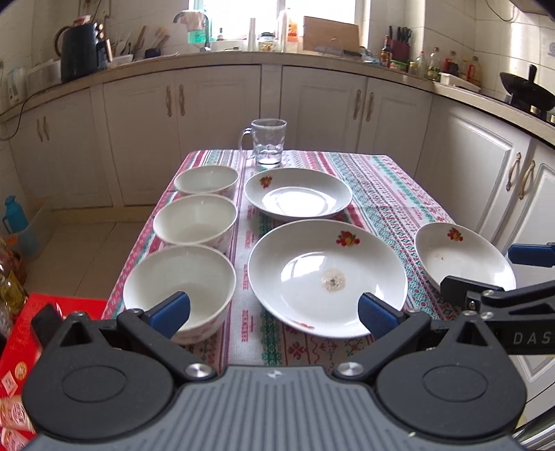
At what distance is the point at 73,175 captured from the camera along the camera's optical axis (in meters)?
1.092

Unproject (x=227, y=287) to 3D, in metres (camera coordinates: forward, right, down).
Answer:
(0.239, -0.046, 0.052)

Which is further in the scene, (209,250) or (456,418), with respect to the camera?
(209,250)

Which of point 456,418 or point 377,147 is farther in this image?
point 377,147

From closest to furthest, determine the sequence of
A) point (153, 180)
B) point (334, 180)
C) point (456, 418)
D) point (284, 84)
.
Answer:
point (456, 418)
point (334, 180)
point (284, 84)
point (153, 180)

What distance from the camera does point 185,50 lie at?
1183 mm

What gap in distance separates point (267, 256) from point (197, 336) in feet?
0.427

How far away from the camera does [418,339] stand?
0.246ft

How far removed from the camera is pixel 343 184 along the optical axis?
0.445 meters

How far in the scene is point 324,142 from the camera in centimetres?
113.7

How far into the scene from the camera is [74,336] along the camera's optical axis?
0.066m

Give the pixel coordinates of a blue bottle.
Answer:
(13, 215)

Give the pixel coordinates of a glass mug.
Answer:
(269, 142)

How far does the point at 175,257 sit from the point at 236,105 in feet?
3.095

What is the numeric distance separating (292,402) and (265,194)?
0.425 m

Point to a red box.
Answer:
[20,347]

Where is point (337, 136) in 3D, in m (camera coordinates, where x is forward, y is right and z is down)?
(1.120, 0.289, -0.450)

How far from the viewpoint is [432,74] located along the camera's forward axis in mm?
1058

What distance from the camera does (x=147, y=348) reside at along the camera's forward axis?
2.49 inches

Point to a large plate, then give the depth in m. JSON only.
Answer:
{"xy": [326, 277], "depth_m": 0.299}

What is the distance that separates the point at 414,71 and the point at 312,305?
151.5 centimetres
